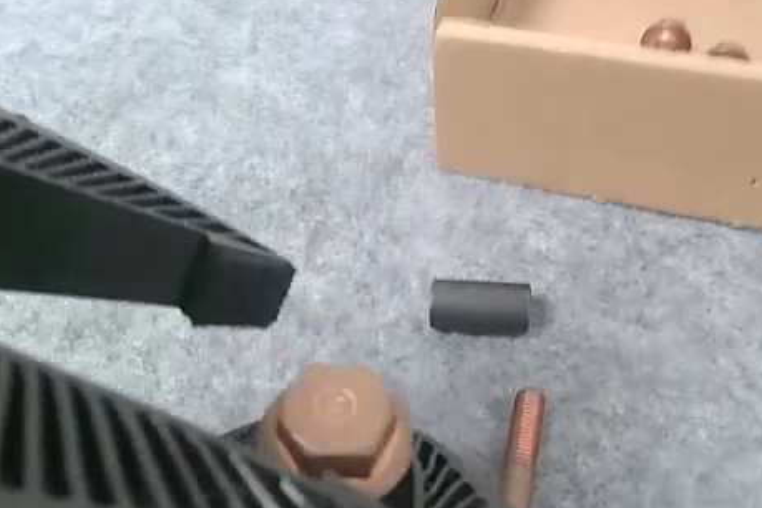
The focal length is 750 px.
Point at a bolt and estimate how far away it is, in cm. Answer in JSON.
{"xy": [668, 35], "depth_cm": 31.9}
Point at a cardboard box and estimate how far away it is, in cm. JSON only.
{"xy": [550, 97], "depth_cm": 26.9}
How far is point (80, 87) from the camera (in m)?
0.36
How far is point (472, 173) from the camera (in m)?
0.31
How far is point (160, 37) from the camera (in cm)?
37.2
